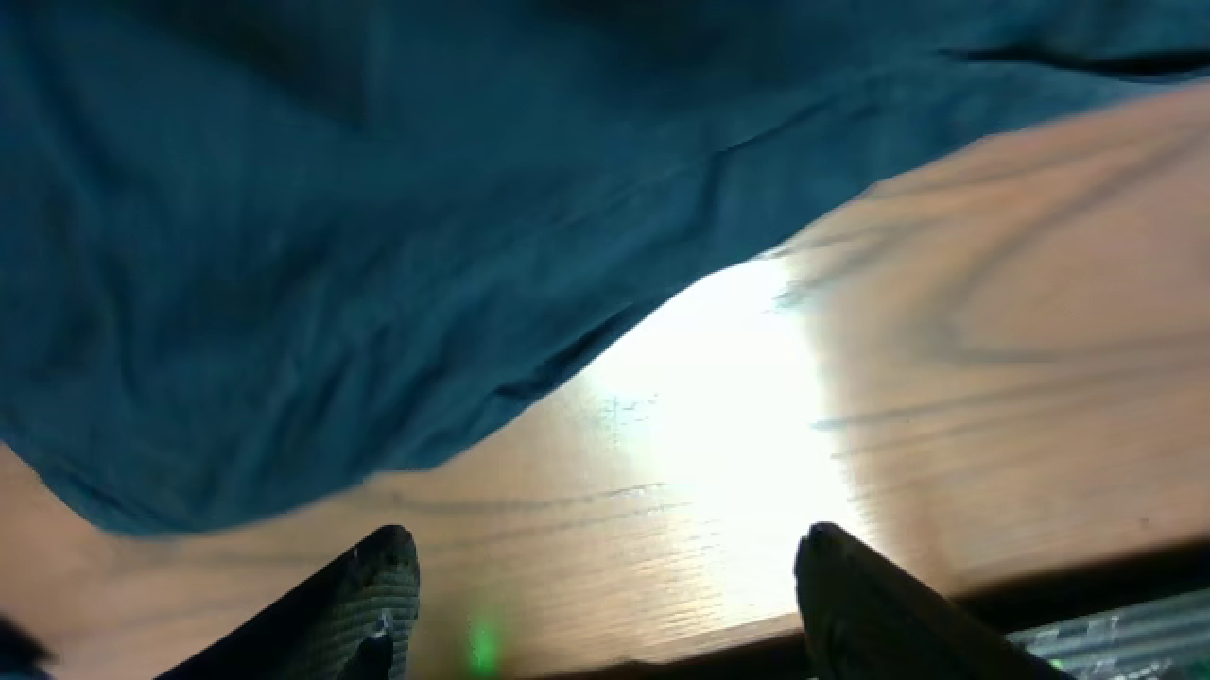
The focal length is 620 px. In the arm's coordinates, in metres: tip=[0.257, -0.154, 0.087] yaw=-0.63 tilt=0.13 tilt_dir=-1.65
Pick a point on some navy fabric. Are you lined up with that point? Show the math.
Navy fabric: pixel (360, 201)
Going straight down, the gripper lands at: (585, 280)
Gap right in the image ≈ -0.059 m
Gap up in the image ≈ 0.024 m
Image right, in the arm's axes = (cos(yaw), sin(yaw)) = (cos(-0.63), sin(-0.63)) = (0.808, -0.589)
Image up, in the arm's axes = (-sin(yaw), cos(yaw)) = (0.589, 0.808)
Move = gap right × image right + gap up × image up = -0.059 × (0.808, -0.589) + 0.024 × (0.589, 0.808) = (-0.034, 0.054) m
Target = tip + move = (0.257, -0.154) + (-0.034, 0.054) = (0.223, -0.100) m
Length of the move = √((-0.034)² + 0.054²) = 0.064 m
Lined up (within 0.02 m)? 0.064 ≥ 0.02, so no
